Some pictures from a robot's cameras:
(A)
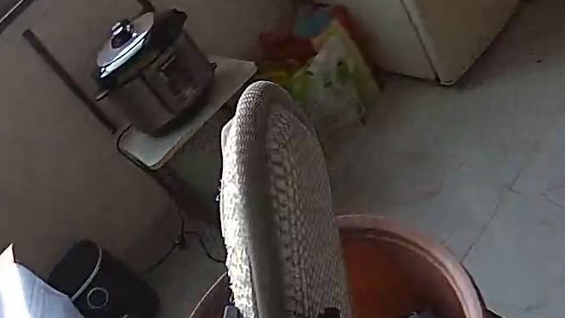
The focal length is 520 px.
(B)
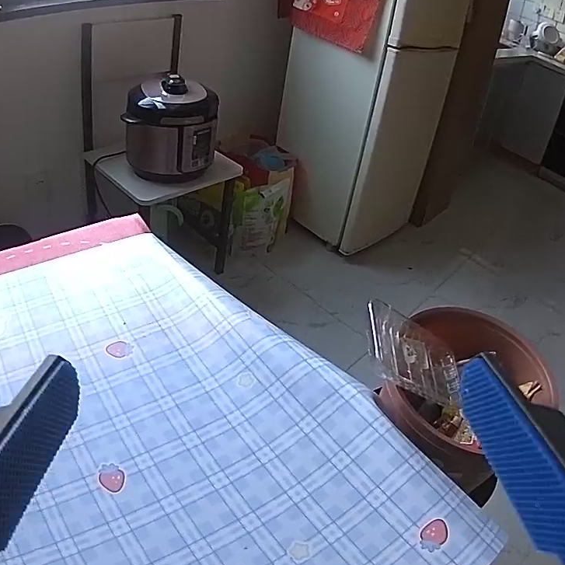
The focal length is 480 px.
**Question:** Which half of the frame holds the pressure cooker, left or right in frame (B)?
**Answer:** left

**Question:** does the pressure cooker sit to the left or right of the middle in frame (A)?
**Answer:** left

